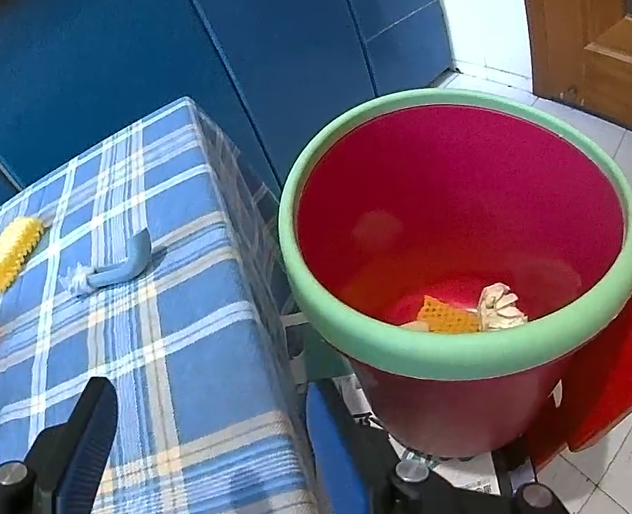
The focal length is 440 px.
Distance of point column 64, row 129 from the lens, in meters? Leave out the unit.
0.656
Point column 191, row 61 or point column 77, row 262: which one is nearer the camera?
point column 77, row 262
Determine the distance from point column 191, row 61 to point column 261, row 377. (Unit: meters) Leave out the unit.
0.746
How far off is point column 3, row 380 from whoever took this picture, in meters? Leave out the unit.
0.239
